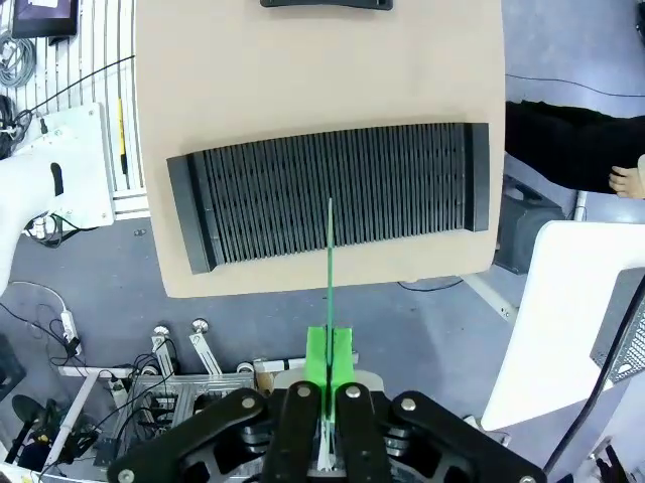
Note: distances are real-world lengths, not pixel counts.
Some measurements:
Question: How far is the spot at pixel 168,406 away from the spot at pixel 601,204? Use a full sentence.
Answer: From the spot at pixel 168,406 to the spot at pixel 601,204 it is 261.7 centimeters.

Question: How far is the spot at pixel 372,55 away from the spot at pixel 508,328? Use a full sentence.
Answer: From the spot at pixel 372,55 to the spot at pixel 508,328 it is 187.8 centimeters.

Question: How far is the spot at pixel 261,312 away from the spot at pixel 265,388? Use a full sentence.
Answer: From the spot at pixel 261,312 to the spot at pixel 265,388 it is 43.0 centimeters.

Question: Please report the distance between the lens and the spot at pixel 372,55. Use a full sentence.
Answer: In camera coordinates, the spot at pixel 372,55 has a depth of 49.0 centimeters.

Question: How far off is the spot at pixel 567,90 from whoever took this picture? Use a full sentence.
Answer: The distance from the camera to the spot at pixel 567,90 is 143.9 centimeters.

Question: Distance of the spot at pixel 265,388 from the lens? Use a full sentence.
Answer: In this image, the depth of the spot at pixel 265,388 is roughly 171.5 centimeters.

